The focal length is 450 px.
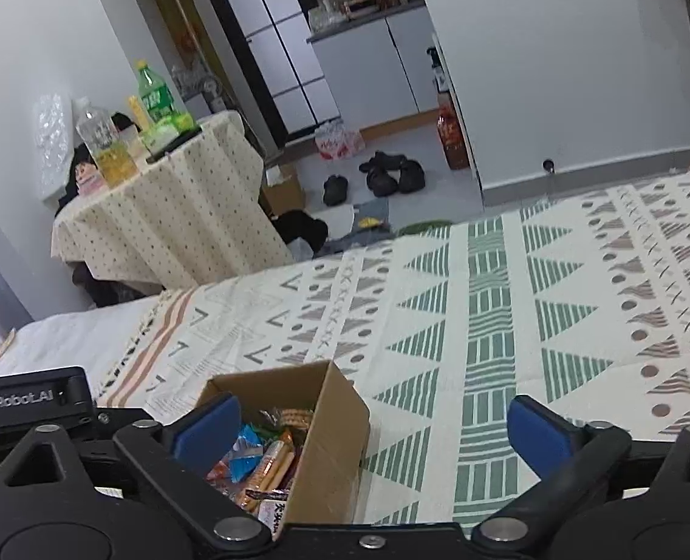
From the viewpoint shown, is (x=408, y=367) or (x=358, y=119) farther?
(x=358, y=119)

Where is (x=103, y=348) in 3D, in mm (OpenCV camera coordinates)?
(-501, 138, 835)

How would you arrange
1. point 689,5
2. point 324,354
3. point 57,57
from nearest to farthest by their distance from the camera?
point 324,354
point 689,5
point 57,57

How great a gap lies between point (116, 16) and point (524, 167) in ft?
5.708

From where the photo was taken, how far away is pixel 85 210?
896mm

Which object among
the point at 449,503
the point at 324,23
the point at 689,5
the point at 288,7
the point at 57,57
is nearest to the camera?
the point at 449,503

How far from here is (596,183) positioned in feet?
4.711

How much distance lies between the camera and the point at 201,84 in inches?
115.46

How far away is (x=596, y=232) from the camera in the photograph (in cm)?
52.7

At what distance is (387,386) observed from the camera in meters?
0.474

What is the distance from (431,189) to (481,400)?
157.4 cm

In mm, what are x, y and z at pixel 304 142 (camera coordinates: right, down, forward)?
(-309, -1030, 3281)

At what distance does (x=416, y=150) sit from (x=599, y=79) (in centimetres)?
115.1

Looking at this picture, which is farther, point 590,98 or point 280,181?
point 280,181

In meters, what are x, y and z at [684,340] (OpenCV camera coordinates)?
(0.325, 0.058, 0.344)

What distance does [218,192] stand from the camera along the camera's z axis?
3.374ft

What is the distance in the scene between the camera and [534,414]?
10.6cm

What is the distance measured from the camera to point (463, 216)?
5.282 ft

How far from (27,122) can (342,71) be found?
70.96 inches

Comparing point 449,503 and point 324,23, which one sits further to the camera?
point 324,23

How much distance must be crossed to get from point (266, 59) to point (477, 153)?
85.81 inches

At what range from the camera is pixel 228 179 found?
102.1cm

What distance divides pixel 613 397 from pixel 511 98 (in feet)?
4.355
